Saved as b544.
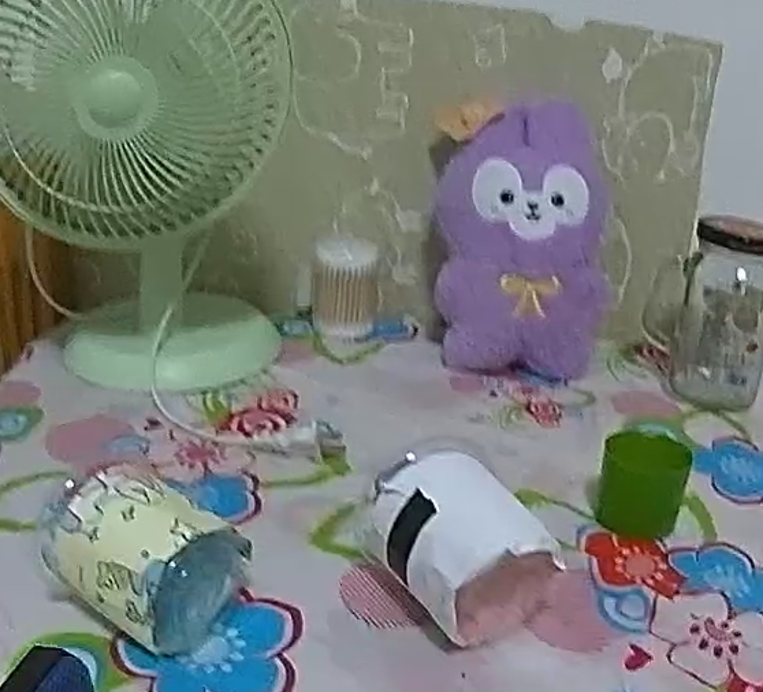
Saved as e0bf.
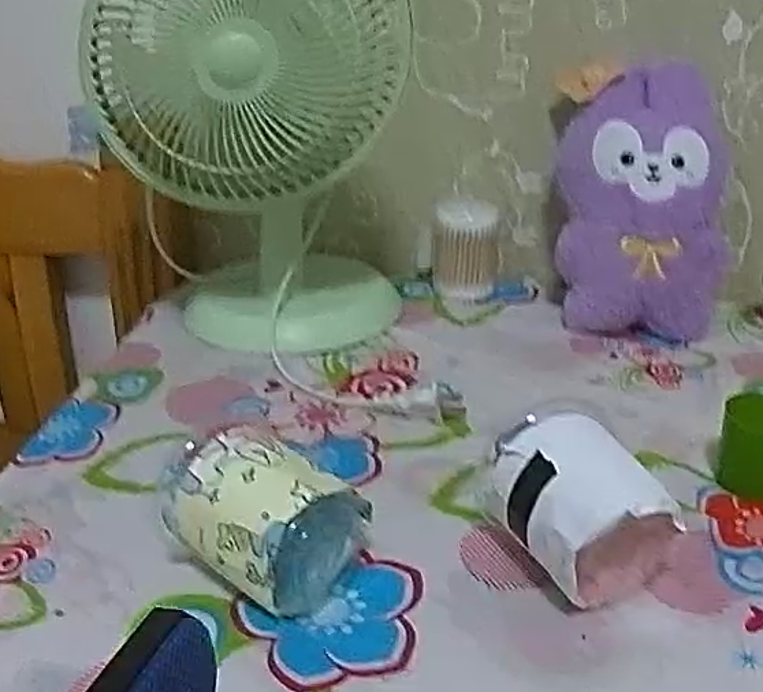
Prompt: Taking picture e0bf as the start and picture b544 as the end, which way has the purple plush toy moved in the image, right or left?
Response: left

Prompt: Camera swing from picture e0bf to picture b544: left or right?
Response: right

